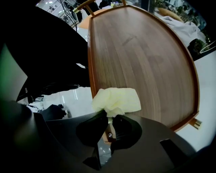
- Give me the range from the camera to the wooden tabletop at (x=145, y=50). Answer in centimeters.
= 9.3
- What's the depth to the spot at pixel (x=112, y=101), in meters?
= 0.098
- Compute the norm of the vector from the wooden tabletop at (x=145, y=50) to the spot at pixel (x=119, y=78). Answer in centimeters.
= 9.4
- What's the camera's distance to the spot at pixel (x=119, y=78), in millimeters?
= 109
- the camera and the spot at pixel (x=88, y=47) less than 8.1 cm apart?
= no
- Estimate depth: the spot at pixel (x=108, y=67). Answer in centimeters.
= 11.9
